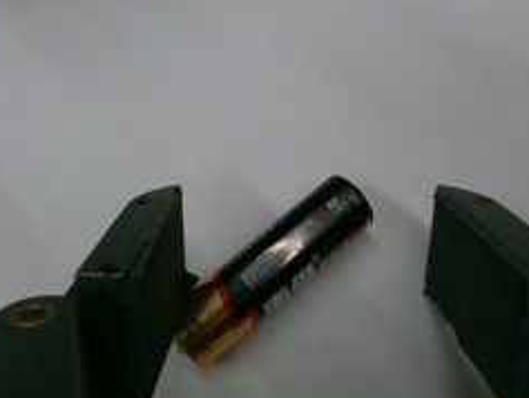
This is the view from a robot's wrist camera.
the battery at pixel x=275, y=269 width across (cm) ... 1.3
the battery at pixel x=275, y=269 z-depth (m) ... 0.101
